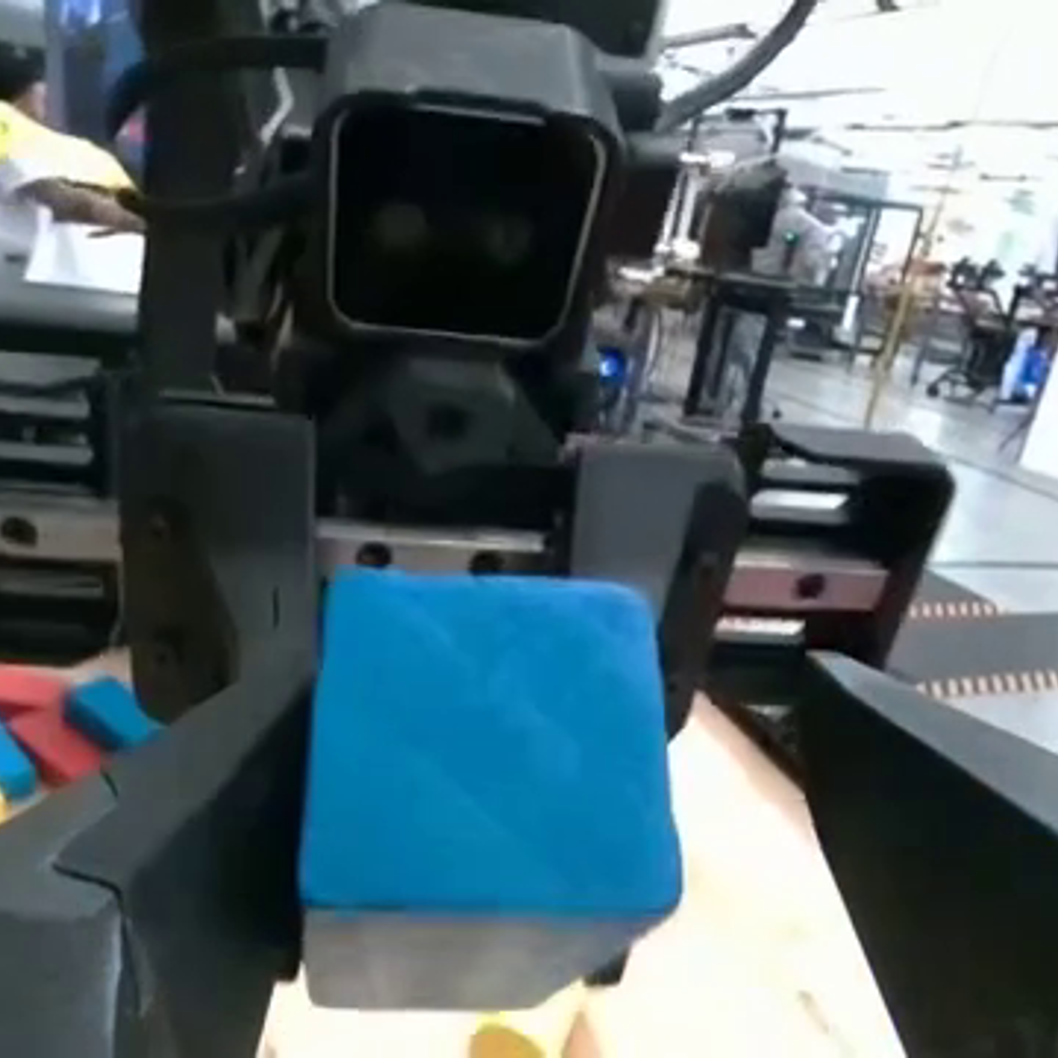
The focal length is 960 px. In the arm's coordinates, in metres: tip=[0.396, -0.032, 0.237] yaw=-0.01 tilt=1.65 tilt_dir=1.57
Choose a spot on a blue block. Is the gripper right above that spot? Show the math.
Blue block: at (489, 871)
Spot straight below the gripper: below the image
Error right in the image ≈ -0.009 m
Error up in the image ≈ -0.036 m (measured parallel to the ground, though from here the point appears above the landing spot)
Image right, in the arm's axes = (cos(yaw), sin(yaw)) = (cos(-0.01), sin(-0.01)) = (1.000, -0.010)
Image up, in the arm's axes = (-sin(yaw), cos(yaw)) = (0.010, 1.000)
Move = error right * image right + error up * image up = -0.009 * (1.000, -0.010) + (-0.036) * (0.010, 1.000) = (-0.009, -0.036) m
Target = tip + move = (0.396, -0.032) + (-0.009, -0.036) = (0.387, -0.068) m
Length of the move = sqrt((-0.009)^2 + (-0.036)^2) = 0.037 m
Lined up (within 0.02 m)? 0.037 >= 0.02, so no
